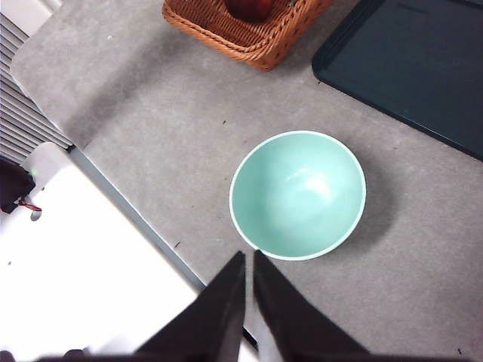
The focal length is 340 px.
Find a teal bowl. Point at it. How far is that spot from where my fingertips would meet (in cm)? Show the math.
Where the fingertips would meet: at (250, 261), depth ~ 12.3 cm
Teal bowl: at (297, 190), depth ~ 35.4 cm
Forward = object depth - fingertip depth = 35.4 - 12.3 = 23.1 cm
Right of the fingertips ~ 5.1 cm
Down from the fingertips ~ -1.9 cm
Straight-line distance = sqrt(forward**2 + right**2 + down**2) = sqrt(23.1**2 + 5.1**2 + (-1.9)**2) = 23.7 cm
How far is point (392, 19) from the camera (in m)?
0.392
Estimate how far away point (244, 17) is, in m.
0.440
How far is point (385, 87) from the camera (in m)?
0.362
